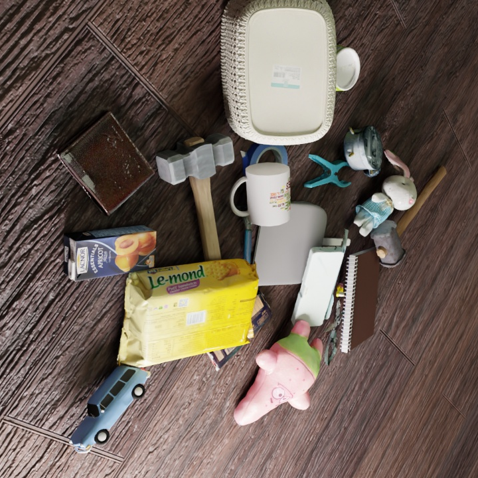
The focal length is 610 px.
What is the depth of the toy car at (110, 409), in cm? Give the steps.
Endpoints: (139, 367), (74, 450)
Physical size: about 16.3 cm
Apparent size = sqrt((139 - 74)^2 + (450 - 367)^2) = 105 px
Distance = focal length * physical size / apparent size = 610 * 16.3 / 105 = 94.7 cm
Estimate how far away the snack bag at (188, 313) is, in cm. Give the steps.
Endpoints: (122, 321), (254, 303)
Physical size: about 21.6 cm
Apparent size = sqrt((254 - 122)^2 + (321 - 303)^2) = 133 px
Distance = focal length * physical size / apparent size = 610 * 21.6 / 133 = 99.1 cm
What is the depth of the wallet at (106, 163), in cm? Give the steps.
Endpoints: (80, 134), (132, 195)
Physical size: about 11.3 cm
Apparent size = sqrt((132 - 80)^2 + (195 - 134)^2) = 80 px
Distance = focal length * physical size / apparent size = 610 * 11.3 / 80 = 86.2 cm
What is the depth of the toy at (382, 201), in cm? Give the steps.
Endpoints: (401, 160), (363, 236)
Physical size: about 18.3 cm
Apparent size = sqrt((401 - 363)^2 + (236 - 160)^2) = 85 px
Distance = focal length * physical size / apparent size = 610 * 18.3 / 85 = 131.3 cm
